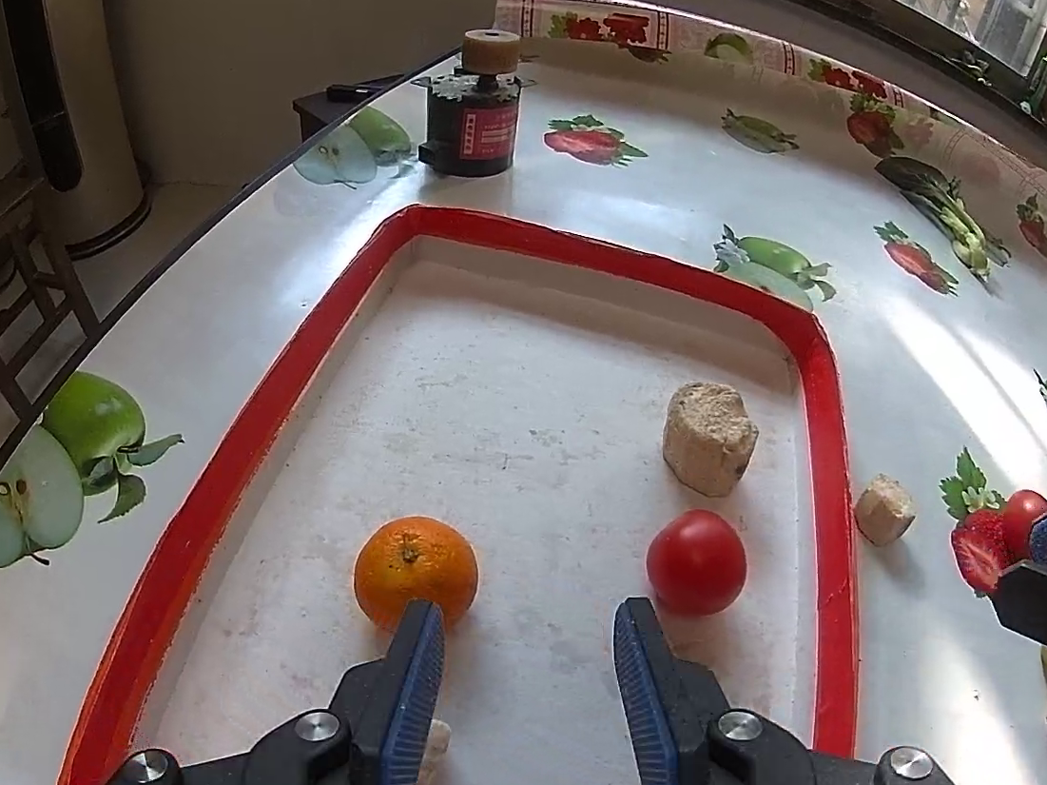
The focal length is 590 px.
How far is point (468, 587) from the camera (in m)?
0.162
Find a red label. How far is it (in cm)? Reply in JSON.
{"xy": [490, 128], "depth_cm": 31.0}
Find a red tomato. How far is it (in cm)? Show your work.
Pixel: (696, 559)
Edges: (653, 586), (741, 542)
Size in pixels = sqrt((741 - 653)**2 + (586 - 542)**2) = 98 px
Real size ~ 3.0 cm
Distance = focal length * real size / size in pixels = 590 * 3.0 / 98 = 18.1 cm
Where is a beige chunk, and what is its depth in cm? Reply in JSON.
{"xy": [707, 438], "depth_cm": 19.4}
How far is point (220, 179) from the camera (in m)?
1.594
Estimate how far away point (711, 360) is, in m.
0.256
